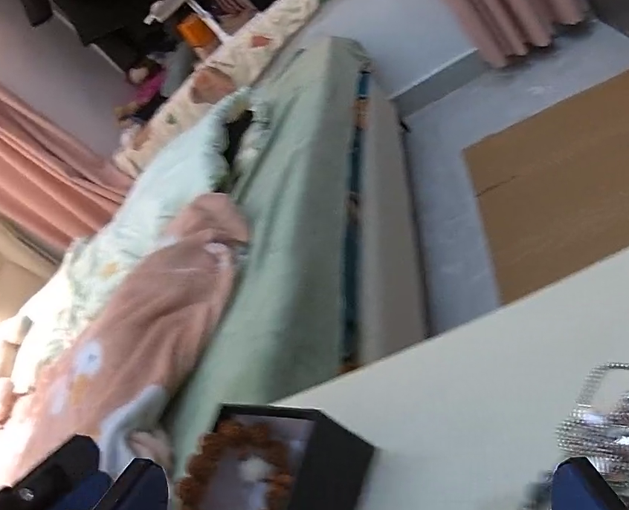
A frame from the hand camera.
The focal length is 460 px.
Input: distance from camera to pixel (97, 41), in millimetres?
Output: About 1833 millimetres.
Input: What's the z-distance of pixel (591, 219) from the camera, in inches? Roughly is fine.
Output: About 31 inches.
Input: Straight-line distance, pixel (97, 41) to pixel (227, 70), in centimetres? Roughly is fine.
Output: About 80 centimetres.
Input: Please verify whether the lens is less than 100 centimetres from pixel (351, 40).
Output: Nope.
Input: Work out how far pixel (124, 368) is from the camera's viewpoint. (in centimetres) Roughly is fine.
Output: About 49 centimetres.
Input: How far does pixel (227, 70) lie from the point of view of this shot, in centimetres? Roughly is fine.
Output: About 163 centimetres.
